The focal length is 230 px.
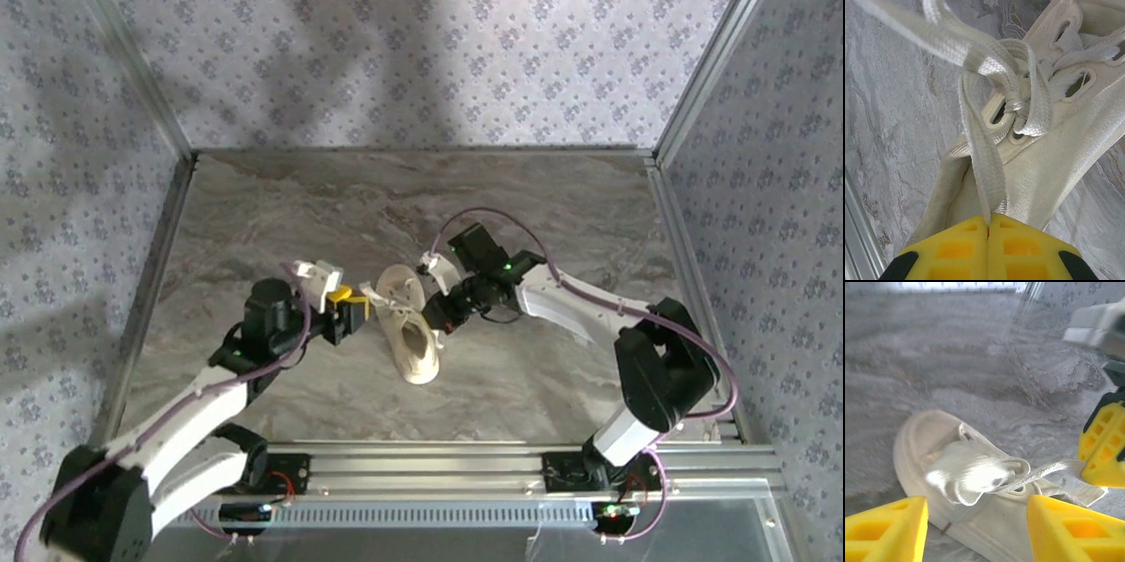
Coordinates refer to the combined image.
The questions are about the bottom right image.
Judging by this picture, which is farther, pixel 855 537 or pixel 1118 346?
pixel 1118 346

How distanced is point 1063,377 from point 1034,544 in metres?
0.438

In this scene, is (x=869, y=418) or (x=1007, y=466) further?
(x=869, y=418)

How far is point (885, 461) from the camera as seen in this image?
0.819 feet

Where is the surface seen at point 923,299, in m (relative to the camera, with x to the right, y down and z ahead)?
(-0.144, -0.287, 0.525)

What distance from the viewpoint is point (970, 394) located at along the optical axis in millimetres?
362

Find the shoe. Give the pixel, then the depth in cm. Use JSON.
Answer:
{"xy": [983, 527], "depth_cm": 19.2}

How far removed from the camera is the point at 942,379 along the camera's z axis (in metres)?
0.366

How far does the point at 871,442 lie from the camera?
0.849 feet

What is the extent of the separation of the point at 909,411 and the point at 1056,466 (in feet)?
0.683

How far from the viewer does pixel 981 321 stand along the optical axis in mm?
535

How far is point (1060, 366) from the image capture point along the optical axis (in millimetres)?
506

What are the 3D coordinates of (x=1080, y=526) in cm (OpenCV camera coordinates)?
(3.0, 3.3, 7.2)

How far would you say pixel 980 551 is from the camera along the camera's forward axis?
0.210 meters

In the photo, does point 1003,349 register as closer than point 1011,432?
No

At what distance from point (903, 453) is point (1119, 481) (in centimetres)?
18.6

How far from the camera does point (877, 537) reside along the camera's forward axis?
0.070 meters

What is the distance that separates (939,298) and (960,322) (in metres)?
0.112
